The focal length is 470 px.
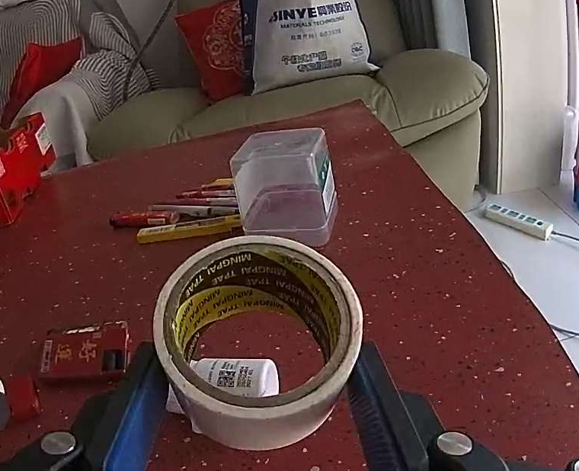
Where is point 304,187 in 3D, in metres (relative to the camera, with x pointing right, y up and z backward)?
(0.011, 0.036, -0.351)

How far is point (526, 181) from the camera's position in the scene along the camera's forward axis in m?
1.448

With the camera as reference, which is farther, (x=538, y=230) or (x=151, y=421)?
(x=538, y=230)

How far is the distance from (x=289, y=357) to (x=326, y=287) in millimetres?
170

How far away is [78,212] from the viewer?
517mm

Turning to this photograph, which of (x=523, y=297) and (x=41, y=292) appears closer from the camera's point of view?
(x=523, y=297)

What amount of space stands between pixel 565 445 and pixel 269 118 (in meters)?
0.921

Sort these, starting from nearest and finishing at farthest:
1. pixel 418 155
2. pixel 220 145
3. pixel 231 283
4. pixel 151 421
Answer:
pixel 151 421 → pixel 231 283 → pixel 220 145 → pixel 418 155

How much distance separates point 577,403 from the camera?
0.653ft

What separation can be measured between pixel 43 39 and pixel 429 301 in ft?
5.814

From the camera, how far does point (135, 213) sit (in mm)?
487

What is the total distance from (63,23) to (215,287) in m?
1.798

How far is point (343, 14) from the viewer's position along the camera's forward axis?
3.577 ft

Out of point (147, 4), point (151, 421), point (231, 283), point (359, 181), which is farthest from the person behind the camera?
point (147, 4)

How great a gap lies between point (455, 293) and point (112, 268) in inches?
11.17

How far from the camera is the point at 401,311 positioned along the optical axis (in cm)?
29.0

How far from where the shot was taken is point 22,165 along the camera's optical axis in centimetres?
59.0

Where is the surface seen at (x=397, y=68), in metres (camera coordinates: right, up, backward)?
(0.270, 0.409, -1.092)

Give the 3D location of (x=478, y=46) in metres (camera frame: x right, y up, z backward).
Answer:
(0.586, 0.573, -1.280)

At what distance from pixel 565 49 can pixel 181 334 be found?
1.597 m

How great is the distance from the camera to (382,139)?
1.761 ft

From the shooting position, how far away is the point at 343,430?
0.222 meters

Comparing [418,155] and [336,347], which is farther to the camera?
[418,155]
